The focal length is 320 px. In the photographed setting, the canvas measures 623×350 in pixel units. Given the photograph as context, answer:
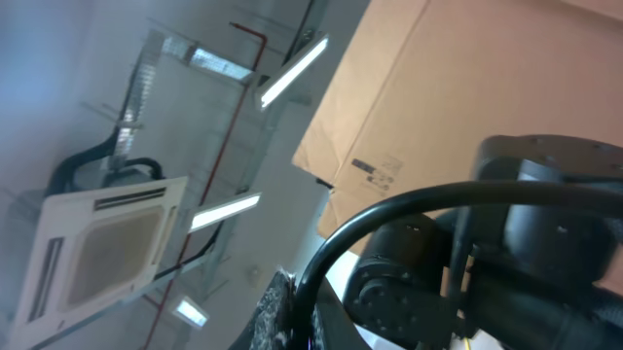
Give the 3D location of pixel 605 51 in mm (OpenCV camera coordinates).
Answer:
(679, -280, 716)

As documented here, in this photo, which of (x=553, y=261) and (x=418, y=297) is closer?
(x=553, y=261)

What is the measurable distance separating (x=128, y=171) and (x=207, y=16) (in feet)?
4.200

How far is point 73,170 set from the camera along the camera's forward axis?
67.39 inches

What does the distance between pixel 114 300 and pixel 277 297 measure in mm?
2470

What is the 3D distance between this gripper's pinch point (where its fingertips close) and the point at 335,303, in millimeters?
24

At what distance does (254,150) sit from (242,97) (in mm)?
587

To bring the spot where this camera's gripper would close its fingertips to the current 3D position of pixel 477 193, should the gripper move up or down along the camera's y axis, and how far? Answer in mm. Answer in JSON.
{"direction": "up", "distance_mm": 30}

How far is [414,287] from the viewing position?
0.618 ft

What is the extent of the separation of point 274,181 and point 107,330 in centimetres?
199.7

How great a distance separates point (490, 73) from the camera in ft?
2.602

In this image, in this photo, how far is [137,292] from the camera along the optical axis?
86.71 inches

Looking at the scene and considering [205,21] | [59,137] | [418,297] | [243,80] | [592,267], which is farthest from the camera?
[243,80]

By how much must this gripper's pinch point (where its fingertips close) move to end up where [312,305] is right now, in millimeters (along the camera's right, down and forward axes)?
(1, -2, -16)

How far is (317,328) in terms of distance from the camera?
0.066m

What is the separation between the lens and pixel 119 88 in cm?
179.8

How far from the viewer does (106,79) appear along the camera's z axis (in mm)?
1718

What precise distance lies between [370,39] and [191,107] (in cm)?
197.0

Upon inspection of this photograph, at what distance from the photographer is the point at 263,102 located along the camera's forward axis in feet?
8.773

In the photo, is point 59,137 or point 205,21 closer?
point 59,137

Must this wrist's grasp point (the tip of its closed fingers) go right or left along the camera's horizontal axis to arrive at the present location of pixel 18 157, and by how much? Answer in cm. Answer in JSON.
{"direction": "left", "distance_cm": 136.9}

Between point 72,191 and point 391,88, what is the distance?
5.953ft

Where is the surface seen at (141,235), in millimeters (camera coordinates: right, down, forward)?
(-1065, 397, 2002)

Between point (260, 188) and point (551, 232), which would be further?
point (260, 188)

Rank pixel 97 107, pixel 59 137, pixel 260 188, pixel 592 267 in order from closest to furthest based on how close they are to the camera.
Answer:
pixel 592 267
pixel 59 137
pixel 97 107
pixel 260 188

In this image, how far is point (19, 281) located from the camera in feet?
4.890

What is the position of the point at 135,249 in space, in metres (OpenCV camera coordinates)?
(-1.104, 0.484, 2.004)
